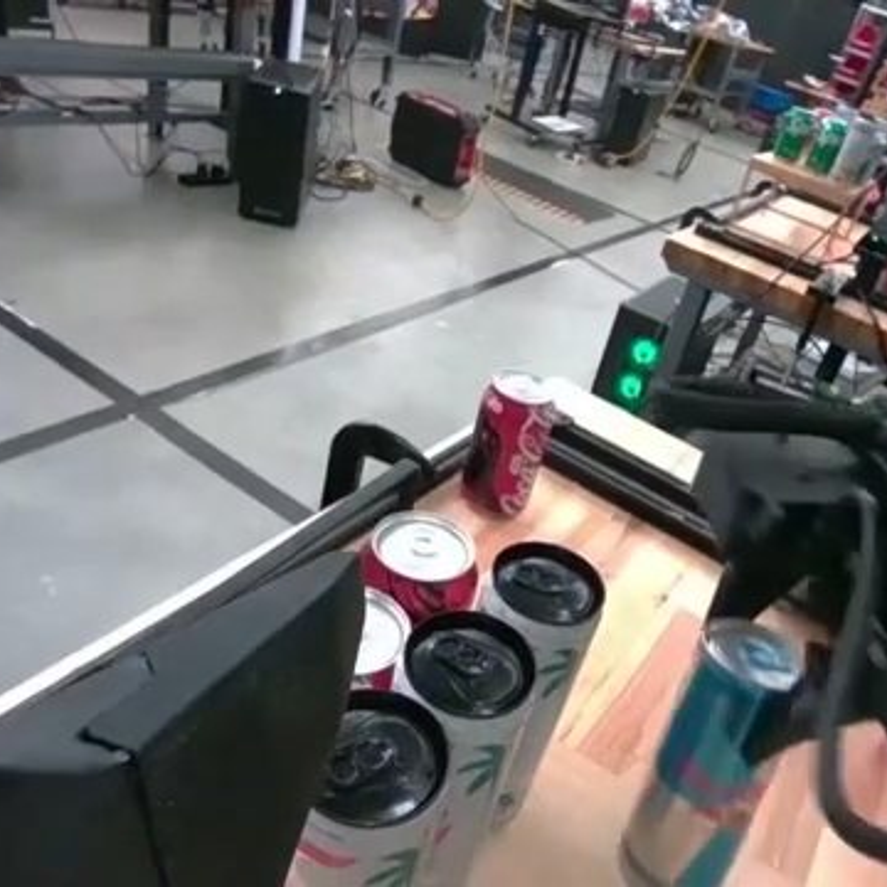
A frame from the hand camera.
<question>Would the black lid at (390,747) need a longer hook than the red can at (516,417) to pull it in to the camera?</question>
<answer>No</answer>
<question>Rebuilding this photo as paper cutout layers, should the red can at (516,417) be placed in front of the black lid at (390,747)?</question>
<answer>No</answer>
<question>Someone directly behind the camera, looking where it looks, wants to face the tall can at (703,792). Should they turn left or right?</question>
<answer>Right</answer>
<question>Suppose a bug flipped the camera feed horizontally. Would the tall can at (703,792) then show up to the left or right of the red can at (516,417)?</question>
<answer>Left</answer>
